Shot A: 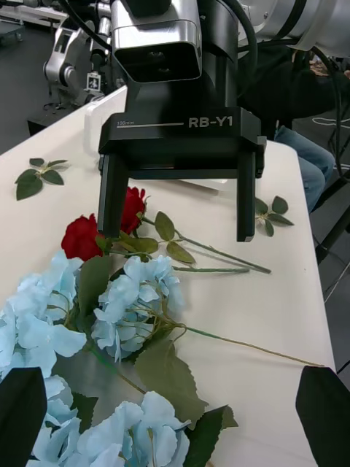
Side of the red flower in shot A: left.
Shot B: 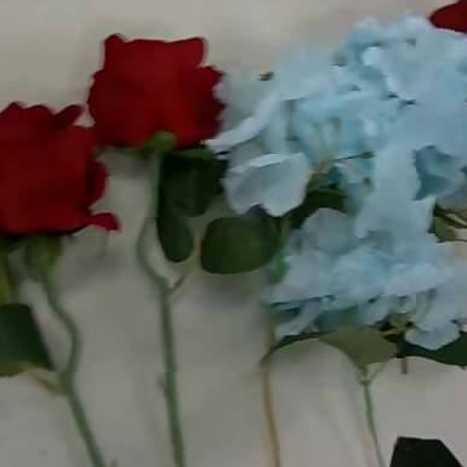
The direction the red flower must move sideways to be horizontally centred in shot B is right.
